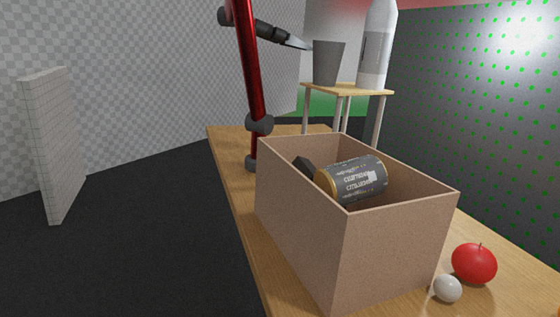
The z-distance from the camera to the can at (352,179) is 50.1 centimetres.
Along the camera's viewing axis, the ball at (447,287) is 45.9 centimetres out.
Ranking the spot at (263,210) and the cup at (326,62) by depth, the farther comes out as the cup at (326,62).
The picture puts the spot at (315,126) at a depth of 137.0 centimetres.
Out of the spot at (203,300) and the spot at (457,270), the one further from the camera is the spot at (203,300).
